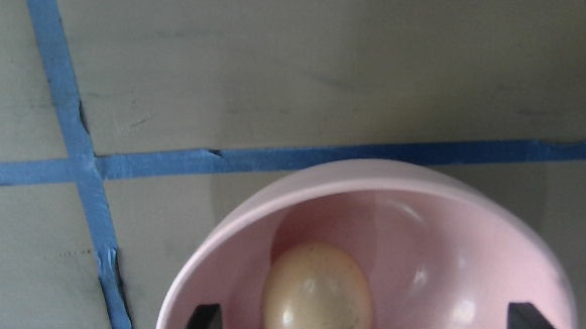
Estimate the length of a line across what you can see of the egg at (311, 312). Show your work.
Real span ~ 4.1 cm
Edges: (262, 312), (372, 312)
Apparent span = 372 - 262 = 110 px
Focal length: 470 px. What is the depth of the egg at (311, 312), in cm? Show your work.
Distance from the camera = focal length * real span / apparent span = 470 * 4.1 / 110 = 17.5 cm
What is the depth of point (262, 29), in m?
0.162
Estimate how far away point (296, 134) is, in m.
0.175
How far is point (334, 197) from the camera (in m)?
0.176
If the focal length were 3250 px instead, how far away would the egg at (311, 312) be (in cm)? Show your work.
Distance from the camera = focal length * real span / apparent span = 3250 * 4.1 / 110 = 121.1 cm
